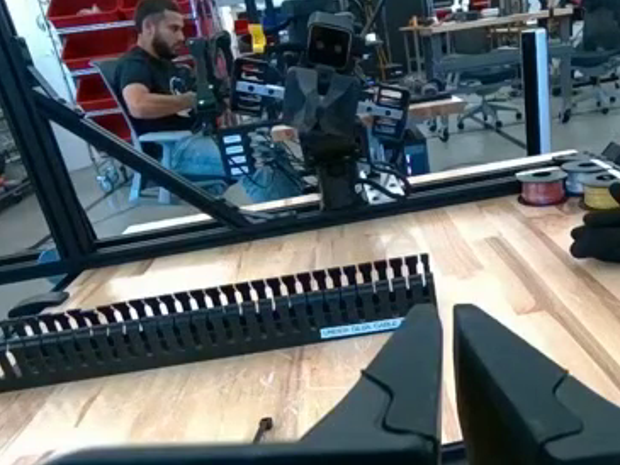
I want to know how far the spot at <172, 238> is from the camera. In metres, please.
0.801 m
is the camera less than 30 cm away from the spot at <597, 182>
no
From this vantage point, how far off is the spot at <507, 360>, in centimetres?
7.7 cm
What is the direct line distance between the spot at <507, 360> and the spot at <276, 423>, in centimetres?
33.1 cm
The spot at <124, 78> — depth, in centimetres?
283.3 cm
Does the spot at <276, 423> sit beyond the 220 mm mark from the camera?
yes
